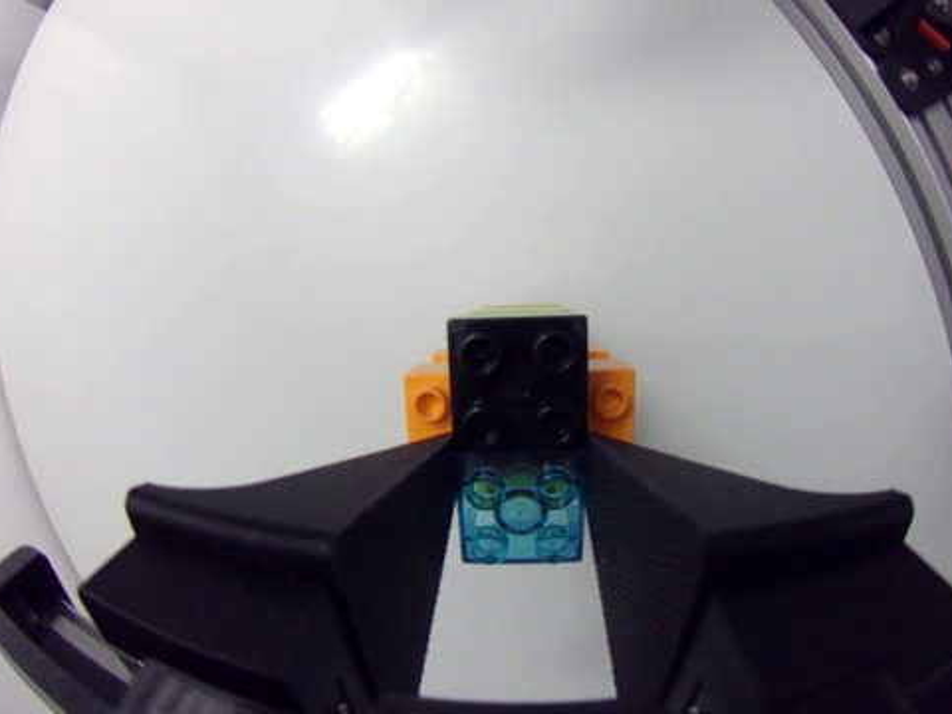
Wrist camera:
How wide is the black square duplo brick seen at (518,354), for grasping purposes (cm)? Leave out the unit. 3.2
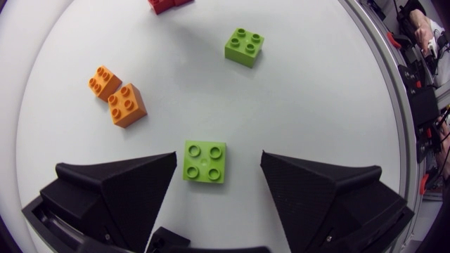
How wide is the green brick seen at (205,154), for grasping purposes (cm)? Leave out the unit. 3.0
